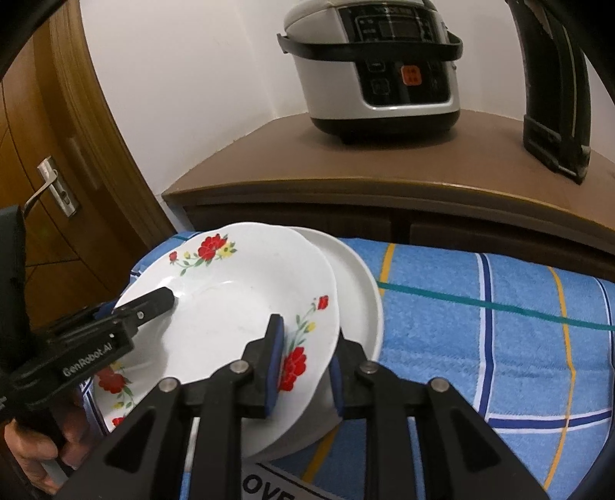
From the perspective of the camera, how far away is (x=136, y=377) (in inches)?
4.97

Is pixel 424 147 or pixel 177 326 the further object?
pixel 424 147

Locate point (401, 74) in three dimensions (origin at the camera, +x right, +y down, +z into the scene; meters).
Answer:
(0.098, -0.183, 0.156)

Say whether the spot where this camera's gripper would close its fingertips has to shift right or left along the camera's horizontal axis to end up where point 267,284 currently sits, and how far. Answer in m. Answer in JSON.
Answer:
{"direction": "left", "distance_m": 0.023}

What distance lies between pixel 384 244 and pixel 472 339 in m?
0.108

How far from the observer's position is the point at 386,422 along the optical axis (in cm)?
5.1

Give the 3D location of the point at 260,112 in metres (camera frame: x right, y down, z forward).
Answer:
(-0.102, -0.389, 0.514)

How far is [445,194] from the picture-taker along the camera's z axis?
0.158 meters

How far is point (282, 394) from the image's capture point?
8.6cm

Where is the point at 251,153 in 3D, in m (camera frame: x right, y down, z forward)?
(-0.076, -0.175, 0.339)

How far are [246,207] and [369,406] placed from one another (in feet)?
0.870

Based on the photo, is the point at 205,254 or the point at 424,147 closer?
the point at 205,254

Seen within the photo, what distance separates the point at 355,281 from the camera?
0.167 meters

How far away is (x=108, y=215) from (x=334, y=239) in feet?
1.444

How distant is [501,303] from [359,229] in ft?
0.496

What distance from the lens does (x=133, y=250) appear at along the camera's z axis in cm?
42.1

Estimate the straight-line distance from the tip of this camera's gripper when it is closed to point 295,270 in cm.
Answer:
3.6

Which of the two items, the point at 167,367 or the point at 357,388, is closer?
the point at 357,388

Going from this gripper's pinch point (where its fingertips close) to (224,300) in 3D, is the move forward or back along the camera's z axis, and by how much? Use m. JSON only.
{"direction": "forward", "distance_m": 0.038}

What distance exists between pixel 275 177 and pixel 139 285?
0.172 meters

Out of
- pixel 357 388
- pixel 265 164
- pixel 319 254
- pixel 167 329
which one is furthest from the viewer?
pixel 265 164

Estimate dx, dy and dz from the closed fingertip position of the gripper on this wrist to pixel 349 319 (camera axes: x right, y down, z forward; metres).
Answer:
(0.031, 0.000, 0.020)

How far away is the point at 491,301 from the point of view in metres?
0.121

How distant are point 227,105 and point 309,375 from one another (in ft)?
1.785

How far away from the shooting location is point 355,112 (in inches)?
7.95

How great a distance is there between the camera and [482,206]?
146 mm

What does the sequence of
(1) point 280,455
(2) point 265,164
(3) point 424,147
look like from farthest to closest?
(2) point 265,164 → (3) point 424,147 → (1) point 280,455
